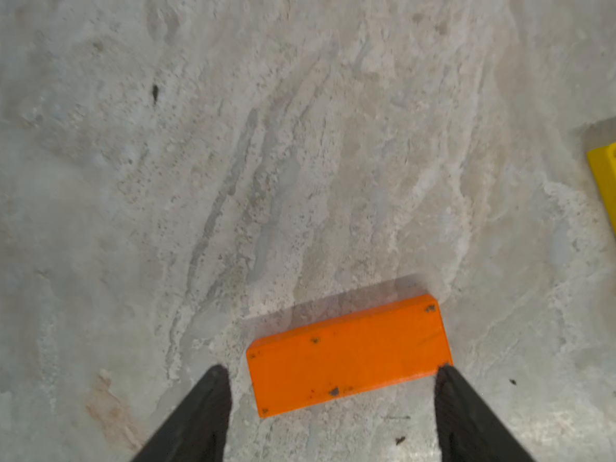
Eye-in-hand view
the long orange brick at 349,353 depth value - 15.6 centimetres
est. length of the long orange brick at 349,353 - 8.8 centimetres
